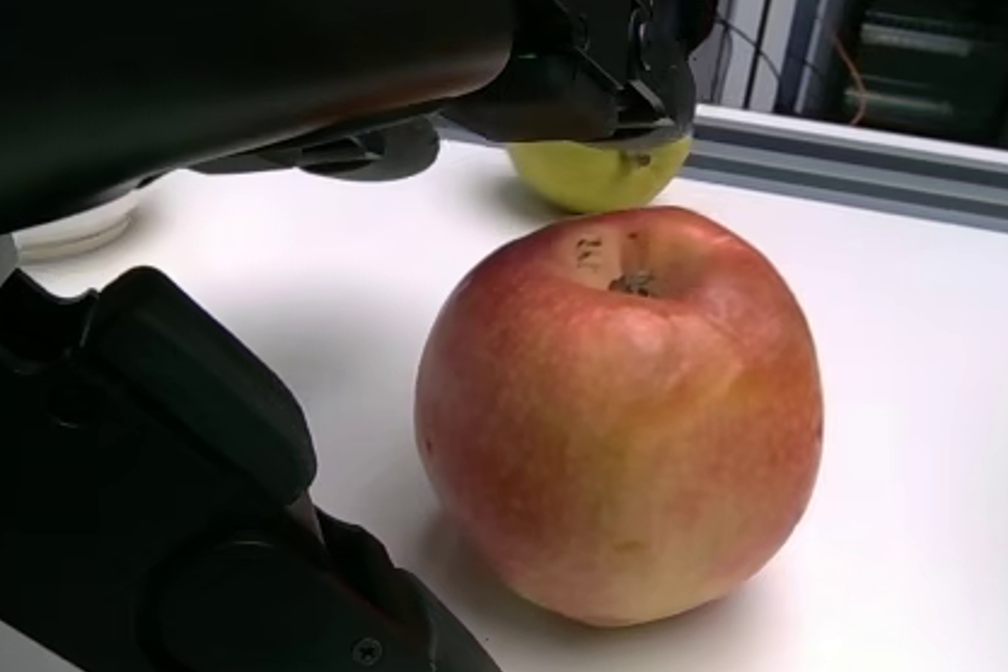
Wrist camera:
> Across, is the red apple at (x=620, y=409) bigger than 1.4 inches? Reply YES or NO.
YES
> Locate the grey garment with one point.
not in this picture
